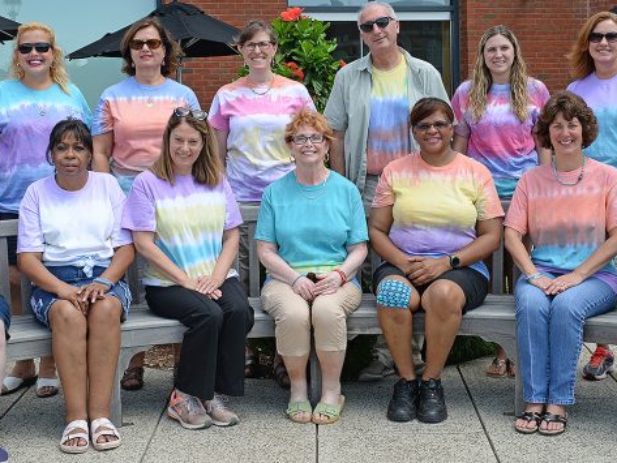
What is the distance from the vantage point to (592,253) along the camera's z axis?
4751 mm

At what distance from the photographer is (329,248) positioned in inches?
197

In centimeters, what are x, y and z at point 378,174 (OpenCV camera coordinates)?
(39, -32, 541)

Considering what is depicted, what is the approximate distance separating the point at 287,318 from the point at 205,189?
77 cm

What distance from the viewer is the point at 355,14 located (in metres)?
12.7

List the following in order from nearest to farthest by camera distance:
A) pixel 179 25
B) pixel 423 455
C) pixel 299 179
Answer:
pixel 423 455 → pixel 299 179 → pixel 179 25

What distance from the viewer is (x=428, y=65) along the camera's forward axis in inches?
216

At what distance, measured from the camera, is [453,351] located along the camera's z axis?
5.72 meters

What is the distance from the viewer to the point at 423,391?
479cm

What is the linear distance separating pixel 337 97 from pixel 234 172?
2.35 feet

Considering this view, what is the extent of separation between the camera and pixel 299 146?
15.8ft

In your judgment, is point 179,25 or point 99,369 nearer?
point 99,369

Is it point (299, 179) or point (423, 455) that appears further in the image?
point (299, 179)

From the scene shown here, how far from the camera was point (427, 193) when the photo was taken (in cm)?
496

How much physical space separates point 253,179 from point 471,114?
1237 mm

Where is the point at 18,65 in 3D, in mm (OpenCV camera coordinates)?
(-1521, -870, 5149)

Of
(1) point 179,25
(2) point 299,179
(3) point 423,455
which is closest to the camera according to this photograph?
(3) point 423,455

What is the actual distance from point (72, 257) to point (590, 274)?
2483 mm

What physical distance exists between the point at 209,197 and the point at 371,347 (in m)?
1.33

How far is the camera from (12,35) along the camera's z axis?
7472mm

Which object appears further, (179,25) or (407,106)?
(179,25)

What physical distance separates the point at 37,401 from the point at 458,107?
9.09 ft

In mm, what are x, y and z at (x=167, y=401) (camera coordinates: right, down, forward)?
(-737, 886, 5165)
